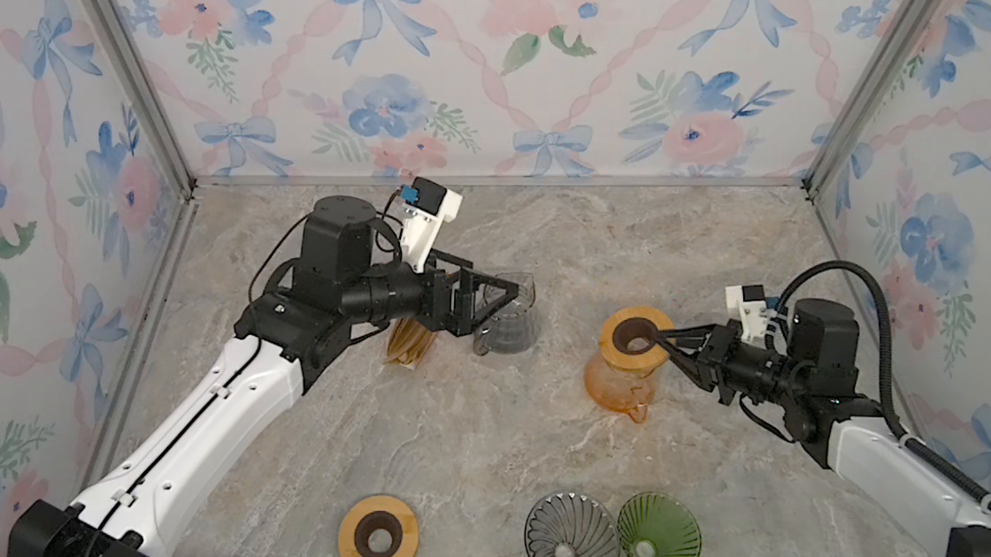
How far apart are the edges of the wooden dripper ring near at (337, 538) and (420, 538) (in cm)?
10.3
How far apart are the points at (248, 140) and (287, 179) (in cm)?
10.8
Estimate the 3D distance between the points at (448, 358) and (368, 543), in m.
0.286
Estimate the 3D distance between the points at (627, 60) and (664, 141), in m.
0.204
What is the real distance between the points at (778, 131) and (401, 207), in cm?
85.0
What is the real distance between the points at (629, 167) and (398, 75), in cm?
48.3
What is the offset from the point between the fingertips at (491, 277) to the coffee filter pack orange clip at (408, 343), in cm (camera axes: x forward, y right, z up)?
22.9, -11.2, -10.7
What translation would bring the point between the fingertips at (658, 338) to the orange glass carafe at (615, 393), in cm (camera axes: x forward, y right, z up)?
11.7, -2.9, -9.8
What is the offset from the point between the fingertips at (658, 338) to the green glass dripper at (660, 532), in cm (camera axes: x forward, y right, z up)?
-3.0, -0.7, -23.9
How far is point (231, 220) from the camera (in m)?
1.187
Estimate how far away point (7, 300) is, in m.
0.788
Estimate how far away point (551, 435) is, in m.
0.930
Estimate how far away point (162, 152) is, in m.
1.183
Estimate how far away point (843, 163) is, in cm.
121.0
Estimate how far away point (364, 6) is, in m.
1.016
